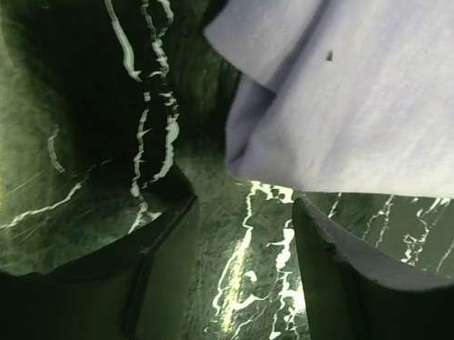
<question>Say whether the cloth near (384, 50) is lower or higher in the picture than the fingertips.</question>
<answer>higher</answer>
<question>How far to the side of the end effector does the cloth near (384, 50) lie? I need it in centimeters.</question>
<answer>4.9 centimeters to the right</answer>
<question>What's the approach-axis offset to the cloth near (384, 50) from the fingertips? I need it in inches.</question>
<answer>approximately 1.1 inches</answer>
